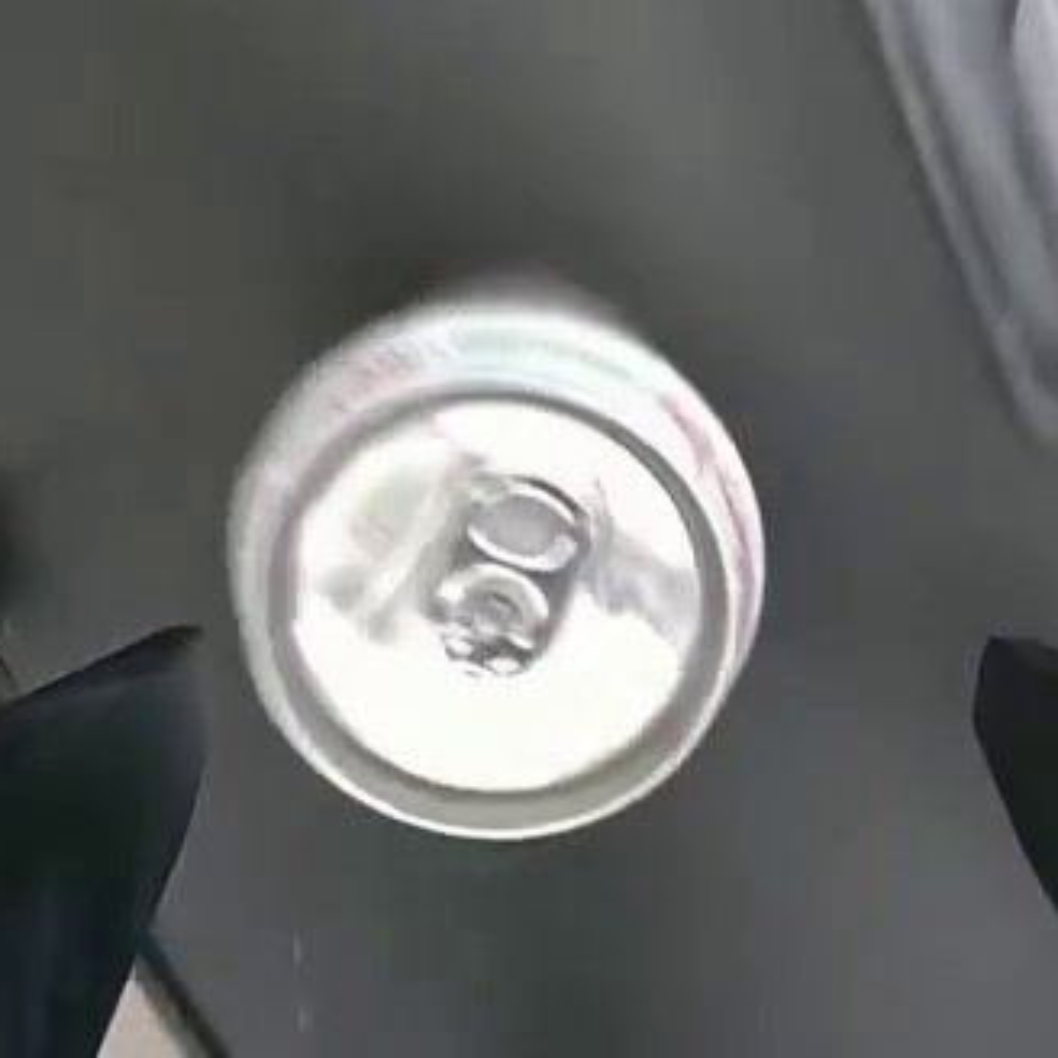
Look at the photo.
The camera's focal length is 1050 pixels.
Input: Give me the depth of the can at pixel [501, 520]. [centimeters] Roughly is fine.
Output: 13 cm.
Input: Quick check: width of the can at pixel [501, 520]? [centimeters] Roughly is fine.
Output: 7 cm.
